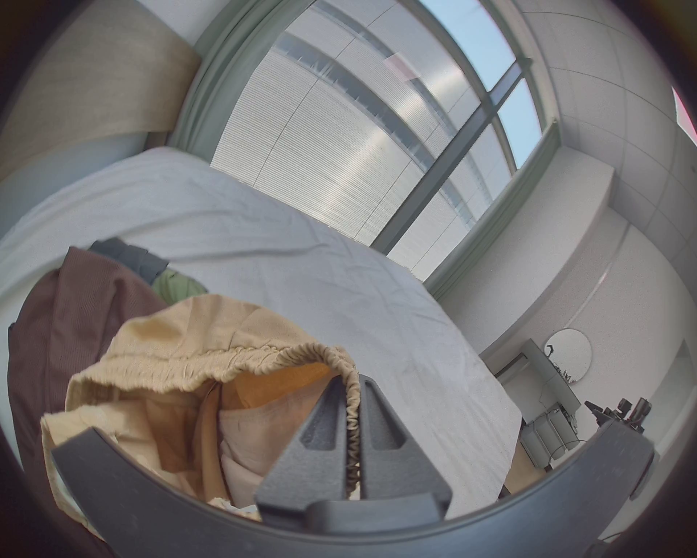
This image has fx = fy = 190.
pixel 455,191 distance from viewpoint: 141.6 cm.
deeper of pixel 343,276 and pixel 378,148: Pixel 378,148.
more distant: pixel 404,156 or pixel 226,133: Pixel 404,156.
